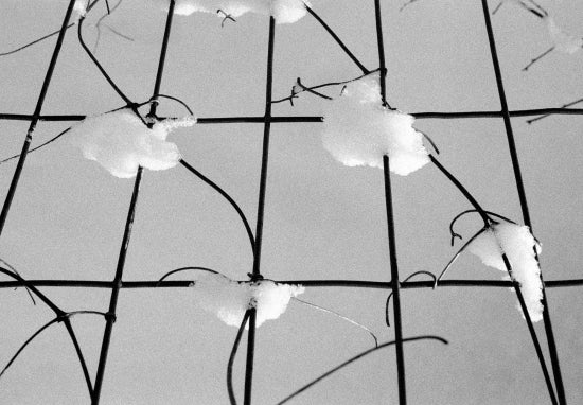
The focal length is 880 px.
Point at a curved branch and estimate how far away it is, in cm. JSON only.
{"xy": [226, 197], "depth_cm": 77.0}
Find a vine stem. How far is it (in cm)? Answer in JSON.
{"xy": [461, 189], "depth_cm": 76.5}
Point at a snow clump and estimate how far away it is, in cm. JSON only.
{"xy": [127, 142], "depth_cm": 79.7}
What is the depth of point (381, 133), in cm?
76.9
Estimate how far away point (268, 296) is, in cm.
70.3
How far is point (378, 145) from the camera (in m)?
0.77
